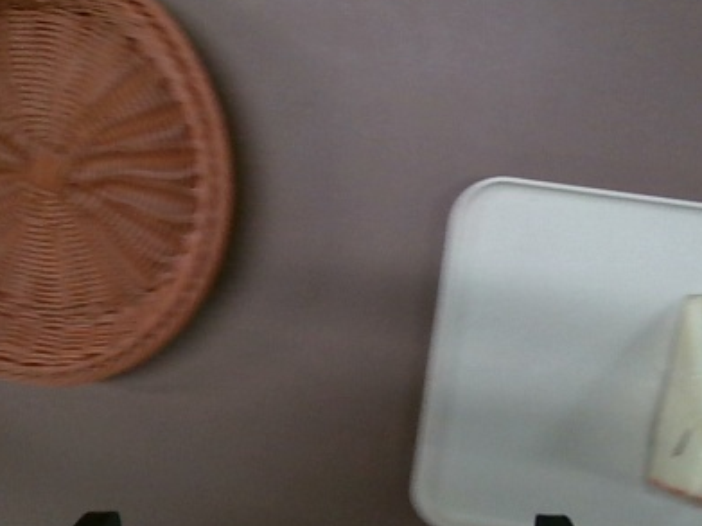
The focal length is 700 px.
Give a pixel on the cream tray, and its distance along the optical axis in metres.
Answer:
(543, 345), 0.481 metres

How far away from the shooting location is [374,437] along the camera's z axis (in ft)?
1.70

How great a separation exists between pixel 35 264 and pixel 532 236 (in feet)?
1.18

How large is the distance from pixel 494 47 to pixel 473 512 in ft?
1.09

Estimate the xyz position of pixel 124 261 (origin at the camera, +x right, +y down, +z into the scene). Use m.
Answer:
(-0.162, -0.001, 0.508)

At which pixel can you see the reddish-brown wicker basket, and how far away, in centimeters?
(24, 155), 51.0 centimeters

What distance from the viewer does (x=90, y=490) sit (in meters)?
0.57

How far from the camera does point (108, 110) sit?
1.612ft

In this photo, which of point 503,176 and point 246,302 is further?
point 246,302

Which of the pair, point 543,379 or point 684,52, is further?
point 543,379

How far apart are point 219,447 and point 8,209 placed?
0.773 feet

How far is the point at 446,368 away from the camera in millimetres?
496

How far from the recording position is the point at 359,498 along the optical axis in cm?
52.8

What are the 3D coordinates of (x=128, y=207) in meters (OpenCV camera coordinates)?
(-0.156, -0.039, 0.501)

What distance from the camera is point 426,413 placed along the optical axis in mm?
504

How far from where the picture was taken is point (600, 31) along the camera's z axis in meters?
0.44

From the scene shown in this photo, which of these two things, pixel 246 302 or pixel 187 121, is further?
pixel 246 302

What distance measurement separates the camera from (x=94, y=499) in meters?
0.57

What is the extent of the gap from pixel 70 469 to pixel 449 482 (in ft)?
1.00
